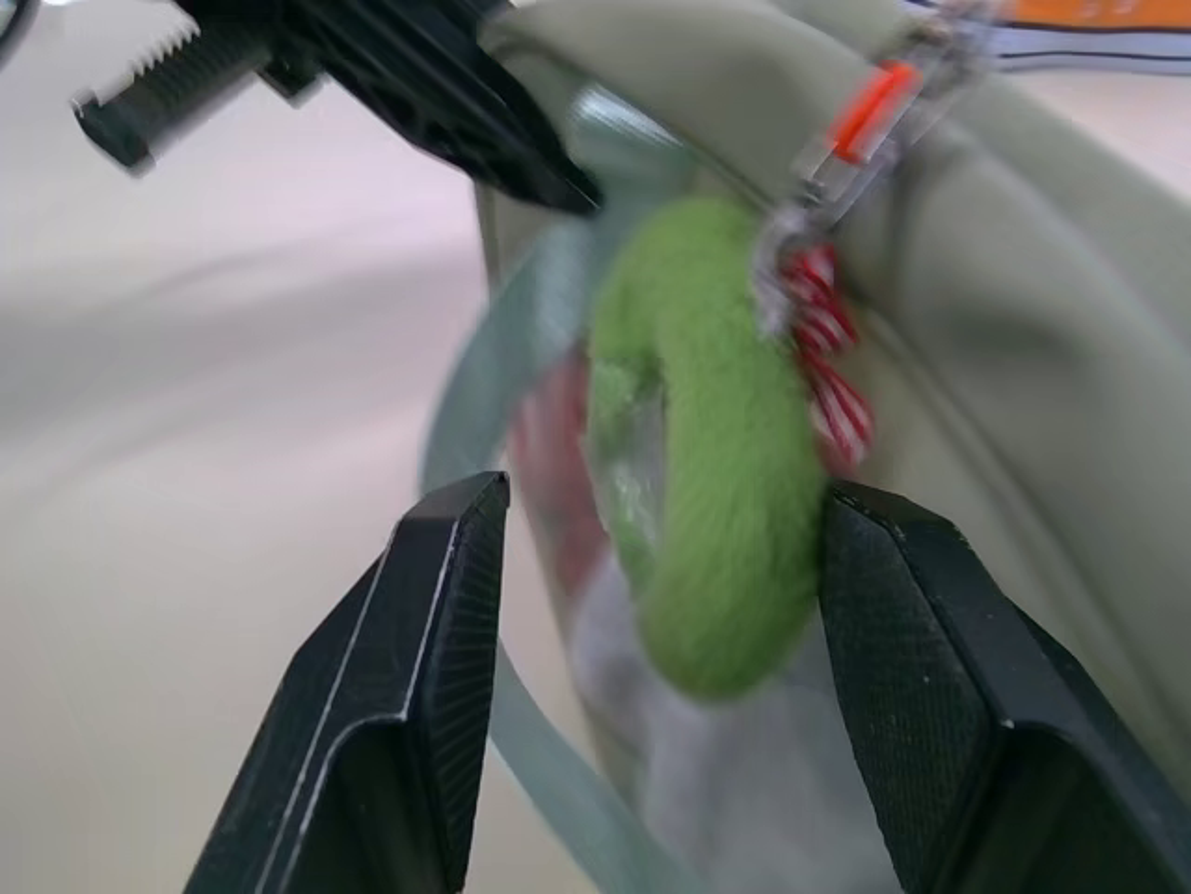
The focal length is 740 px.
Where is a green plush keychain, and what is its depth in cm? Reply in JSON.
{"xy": [726, 578], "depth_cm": 8.4}
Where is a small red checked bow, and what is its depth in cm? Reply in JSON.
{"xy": [825, 334], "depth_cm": 9.5}
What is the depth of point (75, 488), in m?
0.225
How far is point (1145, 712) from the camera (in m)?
0.072
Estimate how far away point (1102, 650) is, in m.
0.076
